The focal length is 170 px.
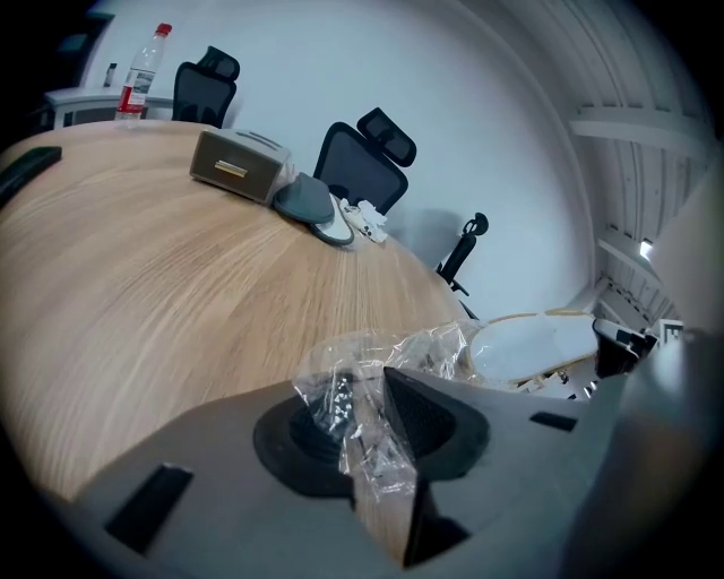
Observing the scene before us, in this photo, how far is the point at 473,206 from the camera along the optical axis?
4.127 ft

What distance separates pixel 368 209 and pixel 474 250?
1.515 meters

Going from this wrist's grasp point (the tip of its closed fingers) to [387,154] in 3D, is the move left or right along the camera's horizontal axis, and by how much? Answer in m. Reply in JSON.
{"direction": "right", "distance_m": 0.117}

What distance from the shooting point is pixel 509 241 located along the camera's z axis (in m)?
1.424

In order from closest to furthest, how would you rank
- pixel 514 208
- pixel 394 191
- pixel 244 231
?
pixel 244 231 < pixel 394 191 < pixel 514 208

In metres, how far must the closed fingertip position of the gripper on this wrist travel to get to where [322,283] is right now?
0.109

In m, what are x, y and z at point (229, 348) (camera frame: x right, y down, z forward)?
(-0.080, 0.037, 0.083)

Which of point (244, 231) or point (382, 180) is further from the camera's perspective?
point (382, 180)

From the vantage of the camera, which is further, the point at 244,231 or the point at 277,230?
the point at 277,230

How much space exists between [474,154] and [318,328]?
165.8 centimetres

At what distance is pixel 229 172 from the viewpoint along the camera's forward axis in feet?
0.527

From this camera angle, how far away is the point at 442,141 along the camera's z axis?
97.9 cm

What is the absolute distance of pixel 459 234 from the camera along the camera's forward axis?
1411mm

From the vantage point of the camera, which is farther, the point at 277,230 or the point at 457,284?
the point at 457,284

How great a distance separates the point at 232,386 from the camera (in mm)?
71

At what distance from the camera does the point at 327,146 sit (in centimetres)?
62.6

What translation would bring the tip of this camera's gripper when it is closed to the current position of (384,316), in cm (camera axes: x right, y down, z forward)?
(1.8, -1.5, 10.8)

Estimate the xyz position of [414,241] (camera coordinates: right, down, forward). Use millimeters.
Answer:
(449, -397, 1449)

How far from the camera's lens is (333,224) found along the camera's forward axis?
11.20 inches

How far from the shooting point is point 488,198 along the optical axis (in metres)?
1.204

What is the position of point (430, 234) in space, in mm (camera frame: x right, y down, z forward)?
(587, -455, 1415)

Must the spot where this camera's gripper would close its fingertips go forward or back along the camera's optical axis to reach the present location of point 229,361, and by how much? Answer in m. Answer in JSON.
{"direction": "back", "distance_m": 0.031}

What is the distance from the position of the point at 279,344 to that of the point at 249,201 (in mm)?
209

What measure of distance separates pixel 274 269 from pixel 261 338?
0.074m

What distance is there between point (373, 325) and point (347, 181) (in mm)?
802

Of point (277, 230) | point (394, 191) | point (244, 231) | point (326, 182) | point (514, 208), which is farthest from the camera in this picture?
point (514, 208)

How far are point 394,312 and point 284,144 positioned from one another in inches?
57.63
